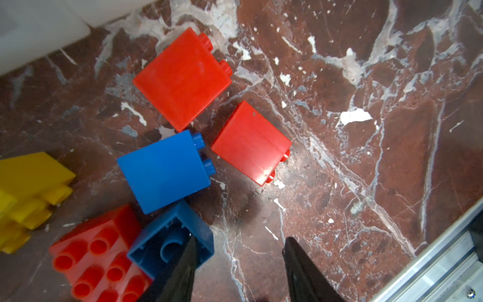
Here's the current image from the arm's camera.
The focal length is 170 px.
Input: Which vertical line of a 3x3 composition grid lies closer to the blue lego at column 166, row 172: right or left?
A) left B) right
Output: A)
Input: To slide the blue lego at column 166, row 172 until it touches the long red lego at column 250, row 144, which way, right or left, must the blue lego at column 166, row 172 be pushed as seen in the image?
A) left B) right
Output: B)
